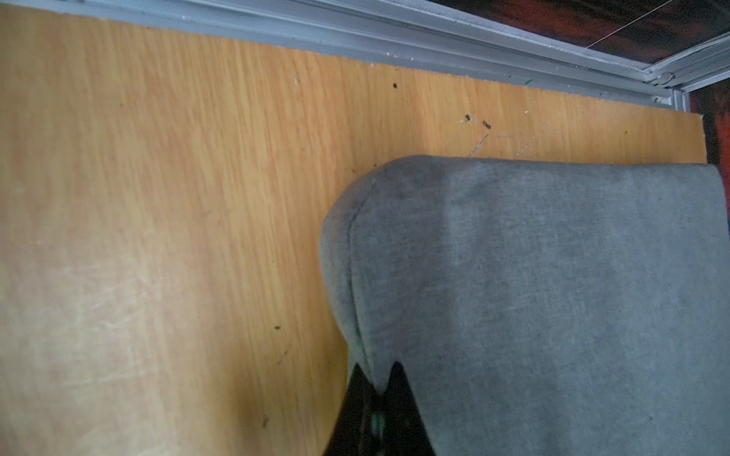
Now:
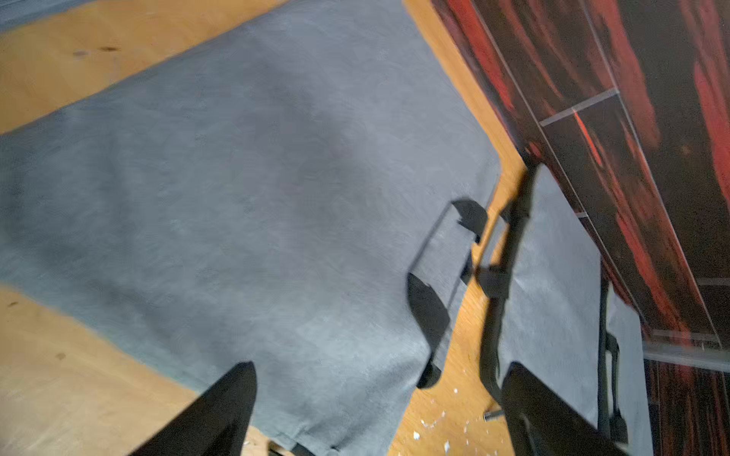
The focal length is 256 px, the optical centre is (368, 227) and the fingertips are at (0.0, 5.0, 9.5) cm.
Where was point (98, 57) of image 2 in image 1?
[476, 128]
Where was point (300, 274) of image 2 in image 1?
out of view
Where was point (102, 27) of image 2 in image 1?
[492, 104]
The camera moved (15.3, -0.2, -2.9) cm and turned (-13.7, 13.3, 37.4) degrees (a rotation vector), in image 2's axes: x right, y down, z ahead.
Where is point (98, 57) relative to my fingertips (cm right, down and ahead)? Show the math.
Same point in image 1: (476, 128)
Lens distortion: small
With the camera's turn undone = (476, 128) rotated by (13.7, -13.3, -37.4) degrees = (316, 25)
Shift in x = 316 - 98 = 218 px
Pixels from centre = 316 - 368 = -52 px
Depth = (focal length * move right - pixels from centre * move ahead) / shift = (256 * 15.3 - (-52) * (-2.9)) / 218 = (3916.8 - 150.8) / 218 = 3766 / 218 = 17.3 cm
Right of the camera ≈ -18.3 cm
Down from the camera ≈ -10.8 cm
From the fingertips = (right, down, depth) - fingertips = (-18.3, -10.8, 17.3) - (0.0, 5.0, 9.5) = (-18.3, -15.8, 7.8) cm
Between the fingers? no
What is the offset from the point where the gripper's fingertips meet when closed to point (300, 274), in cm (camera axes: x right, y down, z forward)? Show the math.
Same point in image 1: out of view, so can't triangulate
Depth by eye ≈ 18.5 cm
Right of the camera ≈ -4.9 cm
Down from the camera ≈ 3.1 cm
From the fingertips = (right, down, depth) - fingertips = (-4.9, 3.1, 18.5) - (0.0, 5.0, 9.5) = (-4.9, -1.9, 9.0) cm
Between the fingers? no
